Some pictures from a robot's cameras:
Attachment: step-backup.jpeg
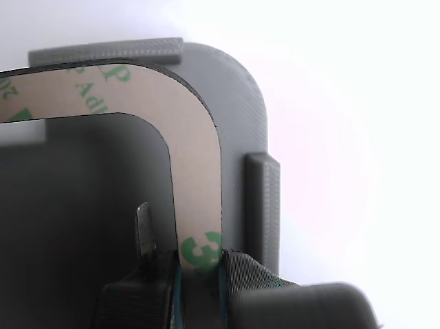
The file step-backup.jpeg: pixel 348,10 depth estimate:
0.234 m
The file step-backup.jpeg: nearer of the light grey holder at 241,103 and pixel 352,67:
the light grey holder at 241,103
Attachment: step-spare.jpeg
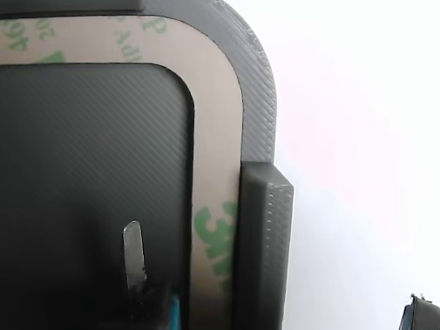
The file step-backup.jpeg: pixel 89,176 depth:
0.181 m
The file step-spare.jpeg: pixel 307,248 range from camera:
0.213 m
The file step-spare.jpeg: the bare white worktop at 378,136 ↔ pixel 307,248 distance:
0.047 m
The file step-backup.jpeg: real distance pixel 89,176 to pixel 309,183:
0.118 m
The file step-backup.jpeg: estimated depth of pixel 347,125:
0.245 m
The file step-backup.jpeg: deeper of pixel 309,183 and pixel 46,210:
pixel 309,183
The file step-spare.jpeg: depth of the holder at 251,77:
0.141 m
